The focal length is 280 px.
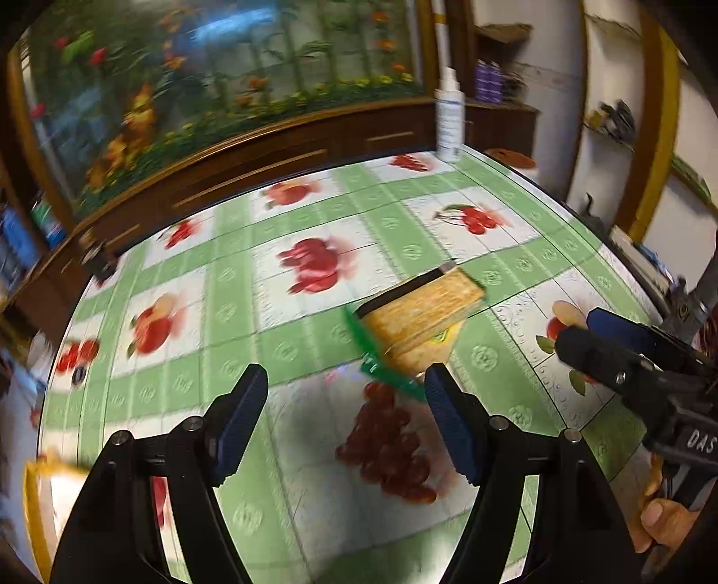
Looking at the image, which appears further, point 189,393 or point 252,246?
point 252,246

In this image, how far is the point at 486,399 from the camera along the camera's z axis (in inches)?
6.76

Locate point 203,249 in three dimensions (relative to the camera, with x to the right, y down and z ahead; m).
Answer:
(-0.199, -0.063, 0.351)

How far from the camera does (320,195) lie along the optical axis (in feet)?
1.29

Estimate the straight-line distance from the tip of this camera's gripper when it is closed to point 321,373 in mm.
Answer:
82

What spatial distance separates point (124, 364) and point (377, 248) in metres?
0.32

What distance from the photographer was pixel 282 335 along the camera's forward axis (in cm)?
23.6

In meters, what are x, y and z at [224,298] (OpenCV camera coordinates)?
(-0.130, 0.004, 0.278)

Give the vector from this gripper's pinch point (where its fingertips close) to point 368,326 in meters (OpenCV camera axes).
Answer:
(0.015, -0.014, 0.053)

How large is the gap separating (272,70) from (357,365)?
3.787ft

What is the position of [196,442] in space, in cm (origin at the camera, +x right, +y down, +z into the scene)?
(-4.3, 4.3, 6.3)

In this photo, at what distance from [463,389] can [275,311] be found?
17.8cm

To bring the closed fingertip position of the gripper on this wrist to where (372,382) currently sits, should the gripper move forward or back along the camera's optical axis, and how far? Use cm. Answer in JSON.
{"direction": "forward", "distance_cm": 6.4}

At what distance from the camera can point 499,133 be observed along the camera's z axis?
1005mm

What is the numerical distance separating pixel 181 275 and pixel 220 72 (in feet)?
3.17

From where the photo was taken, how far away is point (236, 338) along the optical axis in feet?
0.79

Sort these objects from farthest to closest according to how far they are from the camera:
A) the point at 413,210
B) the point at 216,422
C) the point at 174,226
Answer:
the point at 174,226, the point at 413,210, the point at 216,422

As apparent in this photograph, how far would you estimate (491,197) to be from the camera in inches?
13.42

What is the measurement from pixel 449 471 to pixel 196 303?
11.50 inches

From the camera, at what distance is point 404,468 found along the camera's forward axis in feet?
0.49

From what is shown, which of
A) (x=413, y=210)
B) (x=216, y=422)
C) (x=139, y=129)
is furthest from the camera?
(x=139, y=129)

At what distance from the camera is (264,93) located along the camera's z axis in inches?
33.55

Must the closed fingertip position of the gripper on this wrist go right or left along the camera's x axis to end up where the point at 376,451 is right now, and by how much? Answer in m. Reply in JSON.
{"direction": "right", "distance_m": 0.021}

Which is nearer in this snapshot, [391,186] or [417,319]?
[417,319]

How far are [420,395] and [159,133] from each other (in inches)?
48.61

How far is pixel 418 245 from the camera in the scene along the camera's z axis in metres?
0.29

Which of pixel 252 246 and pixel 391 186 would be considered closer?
pixel 252 246
